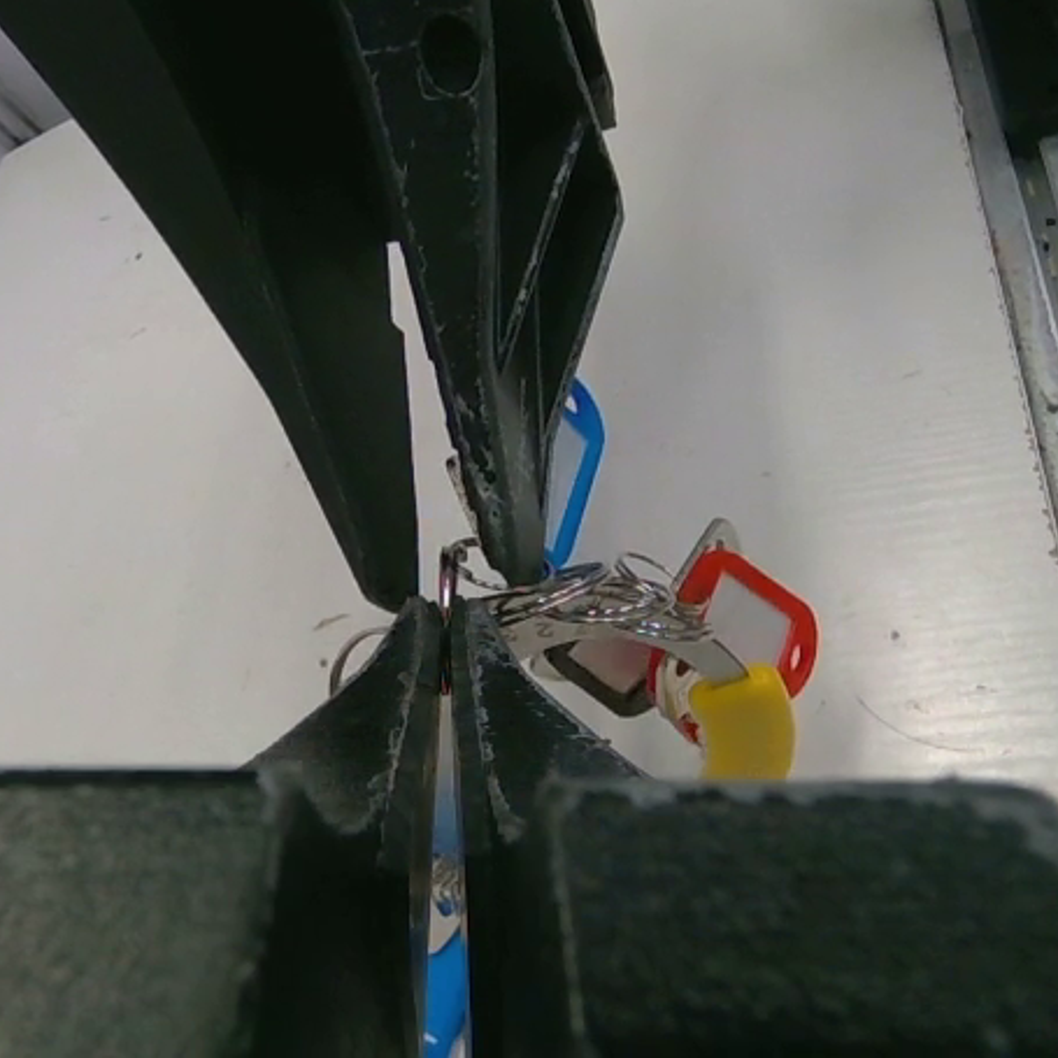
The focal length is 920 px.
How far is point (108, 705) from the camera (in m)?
0.382
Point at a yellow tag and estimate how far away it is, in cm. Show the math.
Position in the image: (742, 715)
Endpoints: (703, 733), (792, 718)
Size in the image = sqrt((792 - 703)^2 + (733 - 718)^2) = 90 px
Actual size: about 1.6 cm
Distance = focal length * actual size / size in the image = 920 * 1.6 / 90 = 16.4 cm
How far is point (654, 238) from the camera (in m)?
0.354
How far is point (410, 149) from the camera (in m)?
0.122
